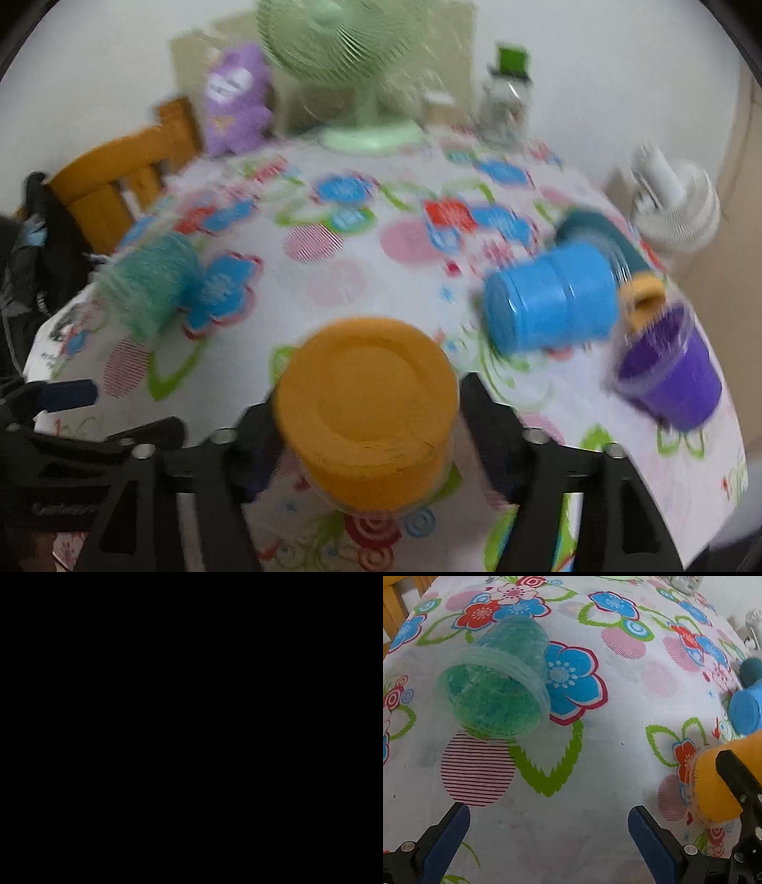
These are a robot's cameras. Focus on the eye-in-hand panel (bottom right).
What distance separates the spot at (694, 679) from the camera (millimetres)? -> ~212 millimetres.
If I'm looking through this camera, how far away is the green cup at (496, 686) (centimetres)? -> ~14.6 centimetres.
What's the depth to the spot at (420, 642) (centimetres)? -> ~18.0 centimetres.
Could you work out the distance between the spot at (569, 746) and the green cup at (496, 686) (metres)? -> ~0.073 metres.
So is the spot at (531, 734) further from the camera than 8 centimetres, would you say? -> Yes.
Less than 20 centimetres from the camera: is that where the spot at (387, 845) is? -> Yes.
